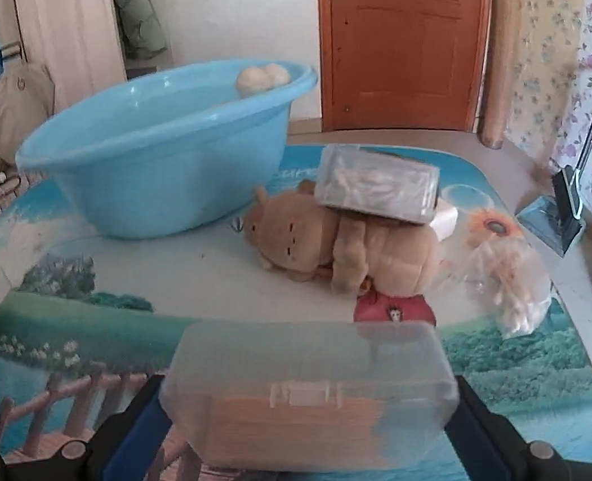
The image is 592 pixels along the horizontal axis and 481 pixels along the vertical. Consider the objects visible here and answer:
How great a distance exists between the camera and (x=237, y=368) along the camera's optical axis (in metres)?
0.09

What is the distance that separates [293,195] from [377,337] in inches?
4.36

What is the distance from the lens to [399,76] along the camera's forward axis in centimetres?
157.8

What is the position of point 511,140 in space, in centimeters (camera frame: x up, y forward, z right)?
(57.2, 154.6, 114.2)

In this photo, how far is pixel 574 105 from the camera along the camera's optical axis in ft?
3.37

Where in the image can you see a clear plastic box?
[311, 396]

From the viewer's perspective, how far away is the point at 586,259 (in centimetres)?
94.8

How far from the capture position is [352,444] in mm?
97

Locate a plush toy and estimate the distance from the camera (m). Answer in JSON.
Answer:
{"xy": [339, 244], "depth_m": 0.172}

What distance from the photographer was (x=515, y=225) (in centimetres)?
24.2

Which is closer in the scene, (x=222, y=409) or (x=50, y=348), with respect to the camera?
(x=222, y=409)

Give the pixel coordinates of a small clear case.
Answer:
(379, 182)

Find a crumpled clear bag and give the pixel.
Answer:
(508, 284)

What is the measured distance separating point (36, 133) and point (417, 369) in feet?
1.07

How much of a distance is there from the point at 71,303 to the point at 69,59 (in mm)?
936

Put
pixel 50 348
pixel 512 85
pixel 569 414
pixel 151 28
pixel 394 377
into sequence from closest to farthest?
pixel 394 377
pixel 569 414
pixel 50 348
pixel 151 28
pixel 512 85

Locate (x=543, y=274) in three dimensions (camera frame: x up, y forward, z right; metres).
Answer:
(-0.015, 0.155, 0.137)

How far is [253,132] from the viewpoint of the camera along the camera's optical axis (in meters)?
0.21

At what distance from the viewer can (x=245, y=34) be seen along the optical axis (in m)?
1.39

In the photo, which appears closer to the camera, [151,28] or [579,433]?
[579,433]

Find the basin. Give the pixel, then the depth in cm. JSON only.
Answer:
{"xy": [154, 160], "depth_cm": 17.9}

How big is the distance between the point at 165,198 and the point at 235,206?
57 millimetres
